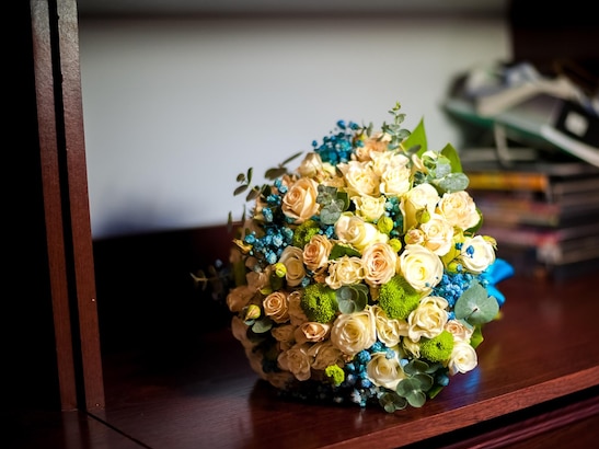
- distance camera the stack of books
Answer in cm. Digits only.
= 157
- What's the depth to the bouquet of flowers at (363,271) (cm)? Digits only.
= 114
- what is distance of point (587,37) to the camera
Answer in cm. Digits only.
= 170
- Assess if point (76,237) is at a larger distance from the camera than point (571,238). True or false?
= False.
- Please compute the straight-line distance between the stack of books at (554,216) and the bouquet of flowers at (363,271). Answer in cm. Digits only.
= 49
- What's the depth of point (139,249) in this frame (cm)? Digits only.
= 139
